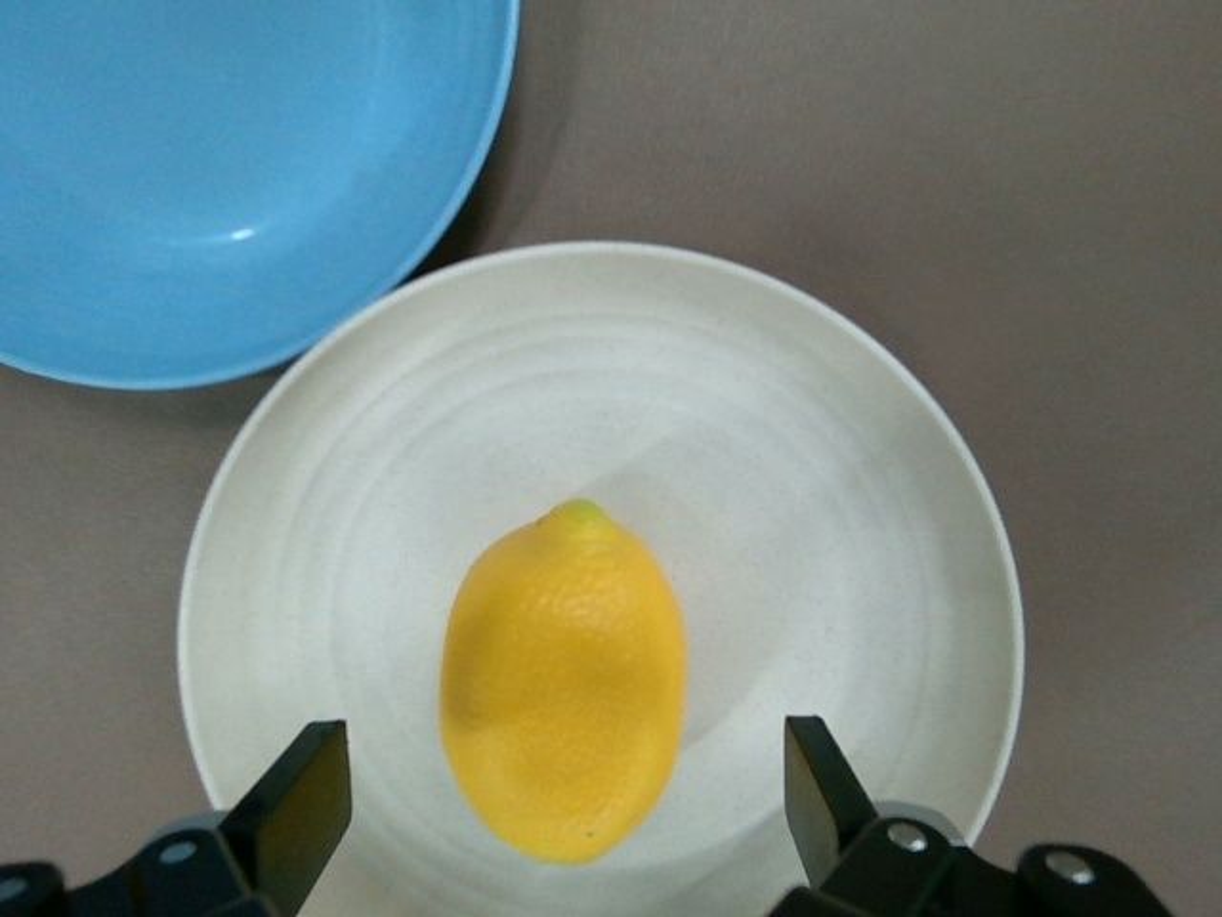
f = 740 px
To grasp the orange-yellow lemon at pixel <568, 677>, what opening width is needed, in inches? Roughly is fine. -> Approximately 2 inches.
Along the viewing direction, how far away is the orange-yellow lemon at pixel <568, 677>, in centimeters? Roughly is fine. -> Approximately 17 centimeters.
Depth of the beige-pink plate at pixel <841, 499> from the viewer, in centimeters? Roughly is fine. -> Approximately 20 centimeters.
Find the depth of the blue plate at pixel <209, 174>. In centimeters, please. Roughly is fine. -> Approximately 20 centimeters.
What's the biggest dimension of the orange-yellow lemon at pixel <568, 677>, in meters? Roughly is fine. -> Approximately 0.09 meters.
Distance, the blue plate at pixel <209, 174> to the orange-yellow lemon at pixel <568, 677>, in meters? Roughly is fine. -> Approximately 0.16 meters.
